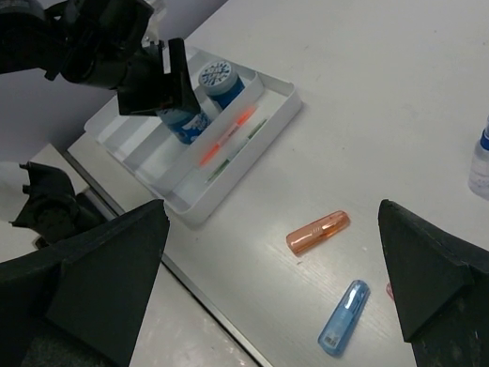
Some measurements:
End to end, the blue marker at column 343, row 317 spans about 9 cm.
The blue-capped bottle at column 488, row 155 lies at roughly 38 cm from the camera.
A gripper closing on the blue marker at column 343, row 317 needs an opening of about 3 cm.
